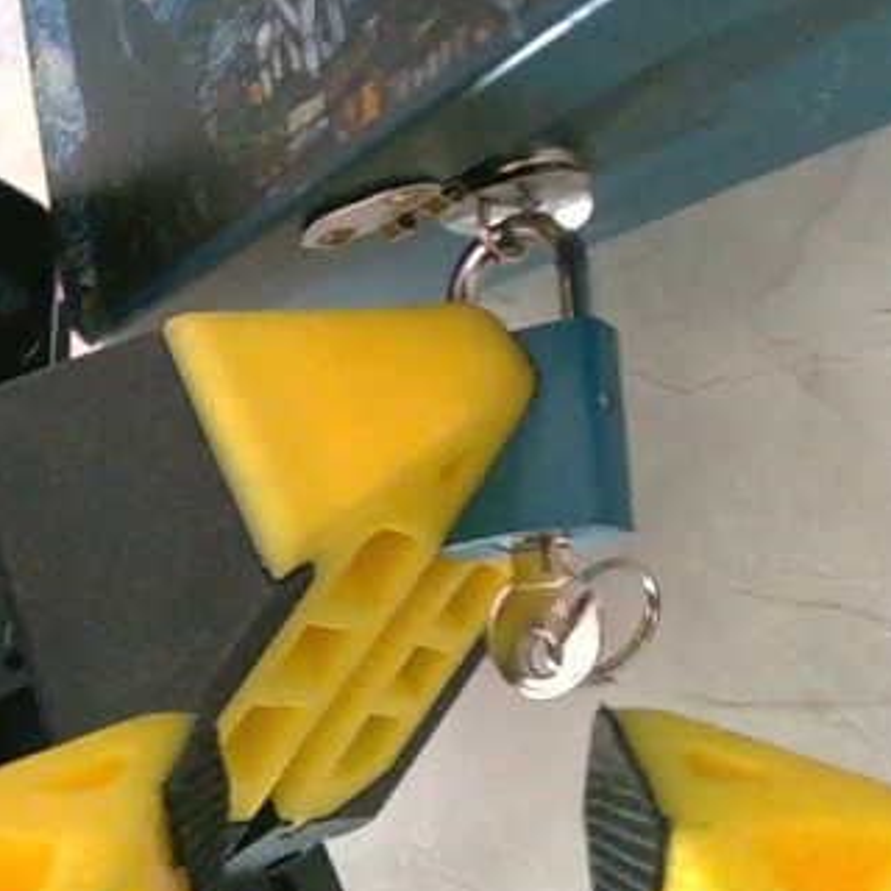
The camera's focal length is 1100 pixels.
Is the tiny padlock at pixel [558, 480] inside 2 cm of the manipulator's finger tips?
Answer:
nope
